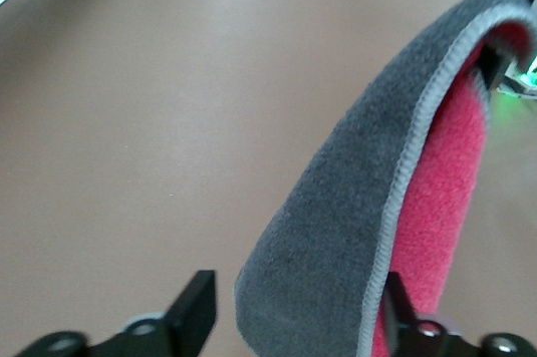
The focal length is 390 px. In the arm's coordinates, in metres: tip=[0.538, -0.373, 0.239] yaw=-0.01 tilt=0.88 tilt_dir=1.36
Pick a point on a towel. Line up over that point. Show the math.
Towel: at (350, 226)
Spot straight below the gripper: (292, 303)
Gap right in the image ≈ 0.014 m
Gap up in the image ≈ 0.009 m
Image right, in the arm's axes = (cos(yaw), sin(yaw)) = (cos(-0.01), sin(-0.01)) = (1.000, -0.010)
Image up, in the arm's axes = (-sin(yaw), cos(yaw)) = (0.010, 1.000)
Move = gap right * image right + gap up * image up = 0.014 * (1.000, -0.010) + 0.009 * (0.010, 1.000) = (0.014, 0.009) m
New position = tip + move = (0.538, -0.373) + (0.014, 0.009) = (0.552, -0.364) m
Length of the move = sqrt(0.014^2 + 0.009^2) = 0.017 m
Lined up already (within 0.02 m)? 0.017 < 0.02, so yes
